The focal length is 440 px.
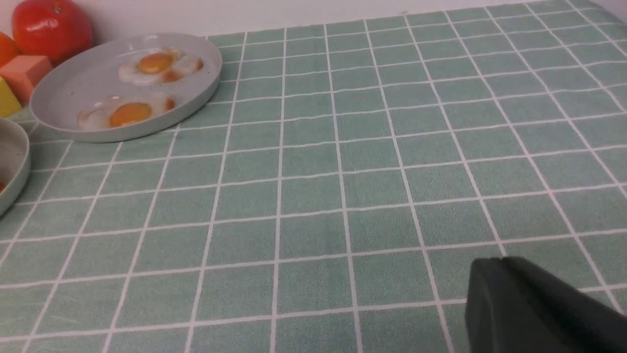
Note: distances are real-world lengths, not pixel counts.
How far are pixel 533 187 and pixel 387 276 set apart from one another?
130mm

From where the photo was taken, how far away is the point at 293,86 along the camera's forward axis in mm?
448

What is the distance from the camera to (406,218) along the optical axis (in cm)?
30.7

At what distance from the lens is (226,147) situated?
38.4cm

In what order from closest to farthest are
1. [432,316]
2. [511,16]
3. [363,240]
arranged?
[432,316] → [363,240] → [511,16]

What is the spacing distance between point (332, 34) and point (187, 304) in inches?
14.50

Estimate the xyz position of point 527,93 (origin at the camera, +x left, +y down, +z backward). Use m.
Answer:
(-0.184, -0.082, -0.402)

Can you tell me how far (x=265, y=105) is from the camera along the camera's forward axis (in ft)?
1.399

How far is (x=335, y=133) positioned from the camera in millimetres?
385

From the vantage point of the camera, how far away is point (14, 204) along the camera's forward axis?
1.165 feet

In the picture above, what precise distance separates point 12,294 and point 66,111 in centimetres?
21.4

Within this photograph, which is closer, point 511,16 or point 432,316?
point 432,316

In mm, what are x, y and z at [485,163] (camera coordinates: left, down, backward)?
(-124, -16, -341)

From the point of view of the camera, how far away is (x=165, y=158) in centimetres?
38.1

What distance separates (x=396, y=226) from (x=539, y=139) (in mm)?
148

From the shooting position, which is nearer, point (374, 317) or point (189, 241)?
point (374, 317)

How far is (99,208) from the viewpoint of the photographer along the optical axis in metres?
0.342

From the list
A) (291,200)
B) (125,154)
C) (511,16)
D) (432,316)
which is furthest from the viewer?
(511,16)

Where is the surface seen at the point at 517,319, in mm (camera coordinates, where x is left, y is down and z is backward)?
(-38, 26, -87)

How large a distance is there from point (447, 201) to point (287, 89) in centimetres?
20.8

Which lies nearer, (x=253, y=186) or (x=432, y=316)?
(x=432, y=316)

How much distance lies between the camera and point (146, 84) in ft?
1.500

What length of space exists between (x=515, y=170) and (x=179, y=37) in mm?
391
